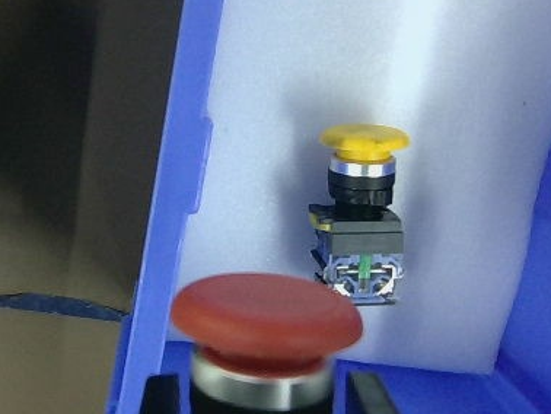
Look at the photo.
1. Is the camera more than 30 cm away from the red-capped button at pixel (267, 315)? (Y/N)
N
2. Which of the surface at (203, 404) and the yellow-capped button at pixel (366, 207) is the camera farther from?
The yellow-capped button at pixel (366, 207)
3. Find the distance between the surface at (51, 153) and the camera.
About 33.3 cm
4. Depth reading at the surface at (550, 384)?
About 32.6 cm
